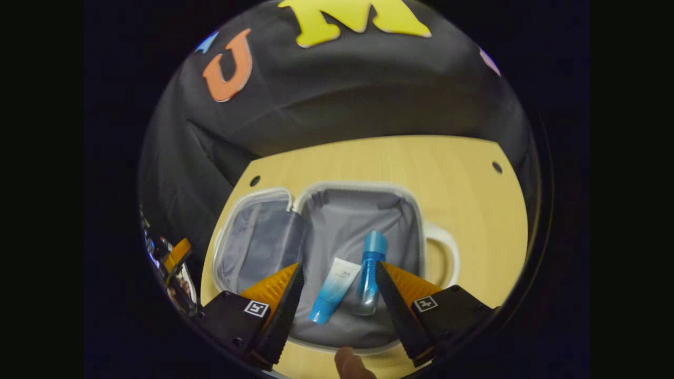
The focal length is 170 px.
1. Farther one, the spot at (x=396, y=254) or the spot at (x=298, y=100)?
The spot at (x=298, y=100).
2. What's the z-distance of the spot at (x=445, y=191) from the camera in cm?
About 32.6 cm.
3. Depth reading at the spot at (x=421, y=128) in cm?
About 47.8 cm.
